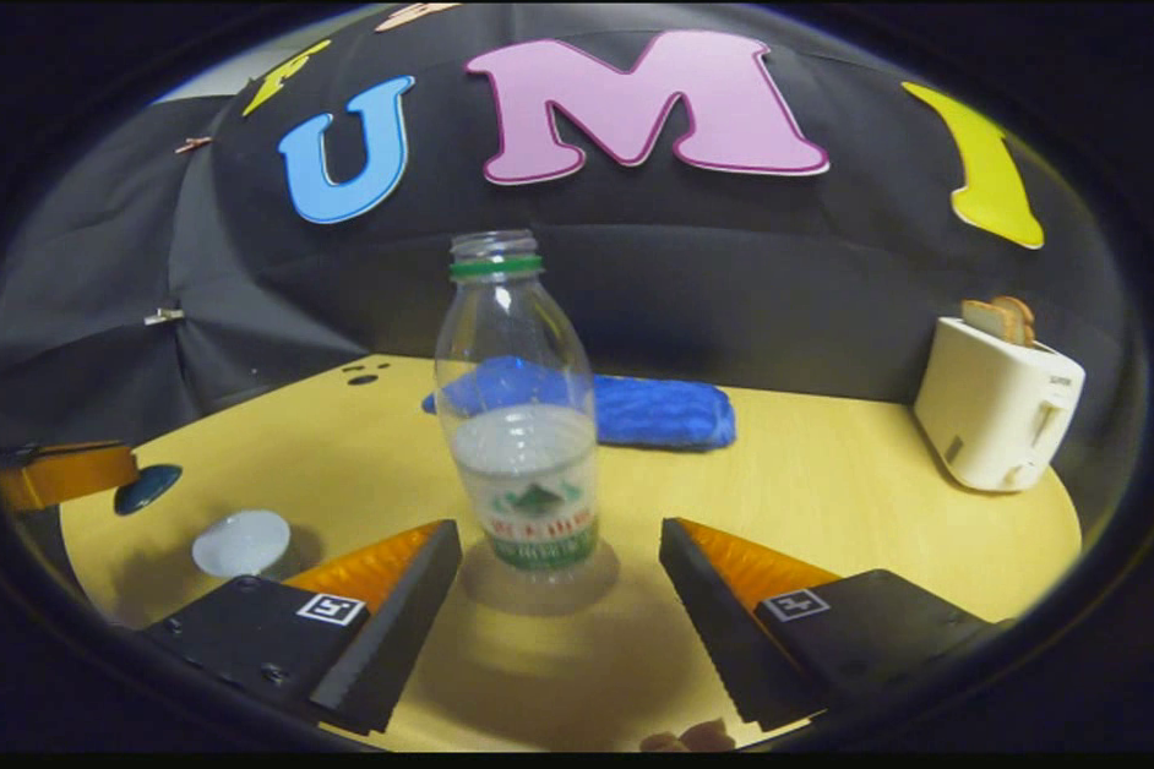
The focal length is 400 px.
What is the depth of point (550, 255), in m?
0.457
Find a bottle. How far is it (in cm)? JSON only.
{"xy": [513, 374], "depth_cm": 15.1}
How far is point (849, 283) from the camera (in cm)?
34.3
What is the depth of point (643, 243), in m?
0.414
